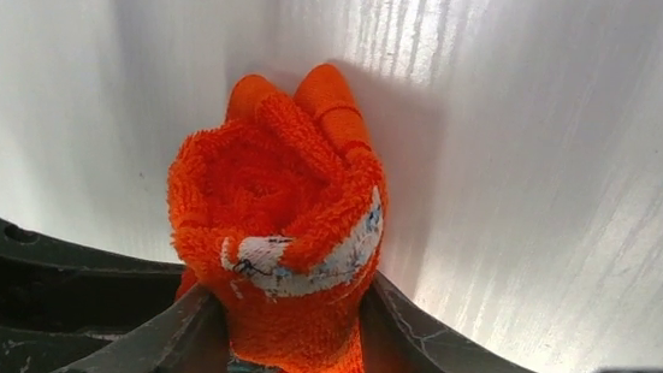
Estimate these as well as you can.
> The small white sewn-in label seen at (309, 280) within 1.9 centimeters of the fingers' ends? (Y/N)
N
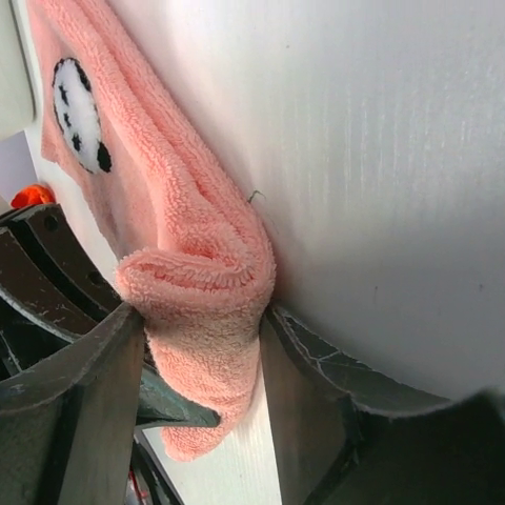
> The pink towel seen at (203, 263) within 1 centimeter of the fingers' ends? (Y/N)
N
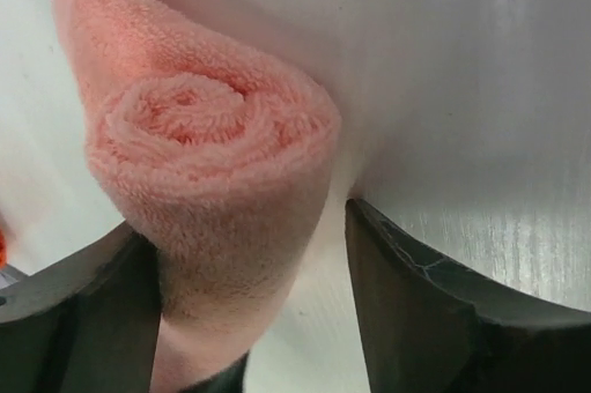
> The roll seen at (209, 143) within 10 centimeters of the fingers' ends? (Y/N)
Y
